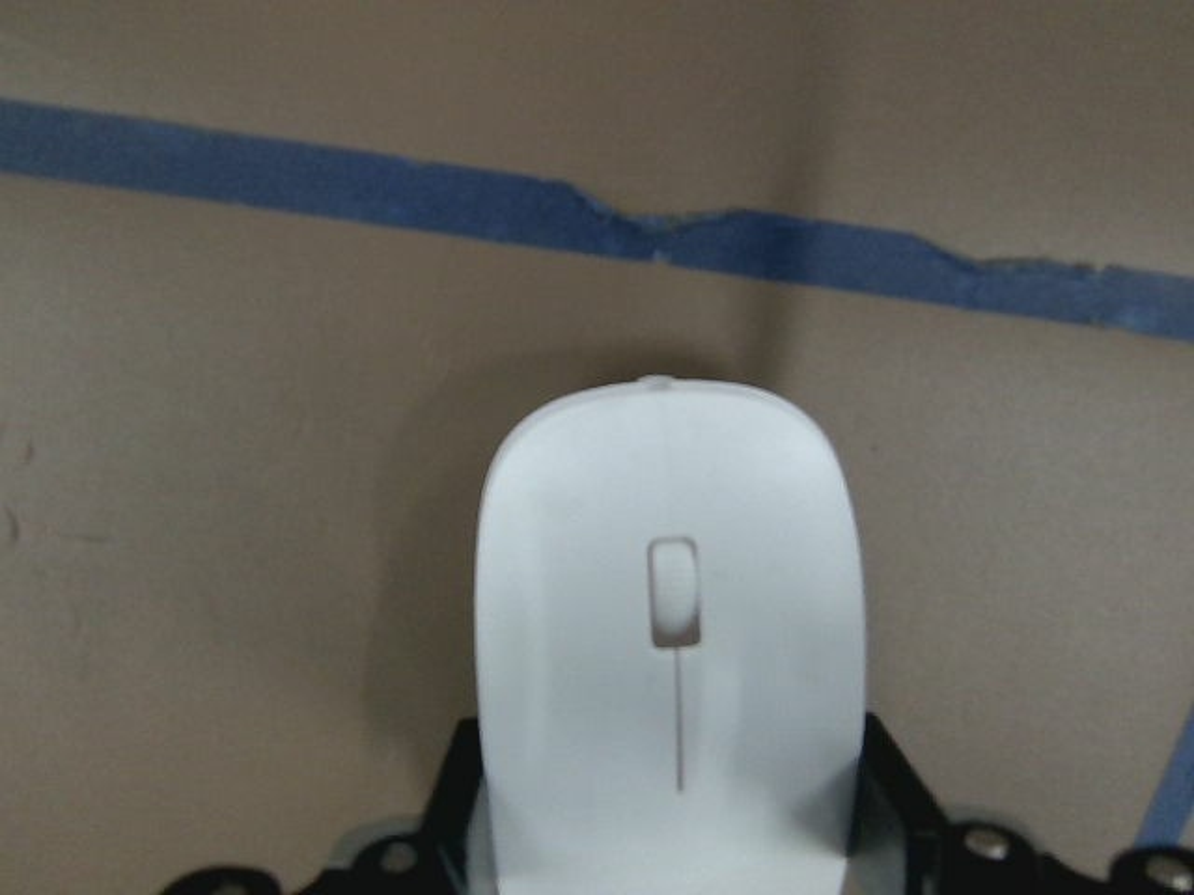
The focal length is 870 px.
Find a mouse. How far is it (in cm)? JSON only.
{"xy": [674, 616], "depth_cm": 12.6}
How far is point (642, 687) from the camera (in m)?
0.127
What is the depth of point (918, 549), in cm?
14.9
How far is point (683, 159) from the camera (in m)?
0.128
